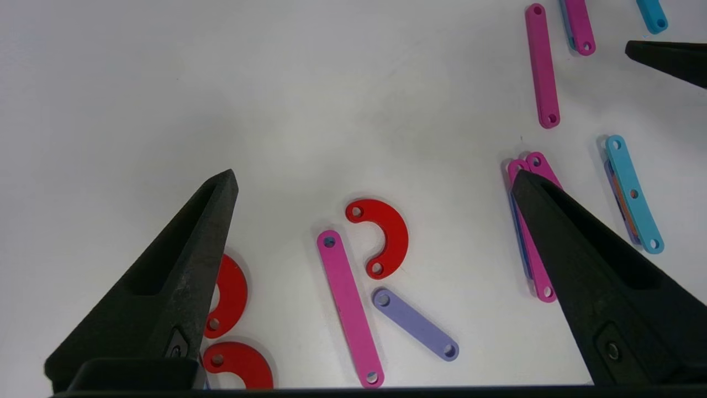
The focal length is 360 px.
[request] Please tell me the depth of point <110, 122> as seen from the camera. I need it in millimetres. No need to be exact.
[reply] 288 millimeters
[request] How much extra depth does point <518, 55> have over the red curve located at <386, 234> (millimetres)? No need to be exact.
[reply] 50 millimeters
[request] Determine whether point <277, 29> is positioned at a distance of less than 150 millimeters from the camera. Answer yes or no.
[reply] no
[request] Of point <508, 28> and point <66, 329>, which one is farther from the camera?
[reply] point <508, 28>
[request] 120 millimeters — is point <363, 334> closer than that to the camera? Answer yes or no.
[reply] no
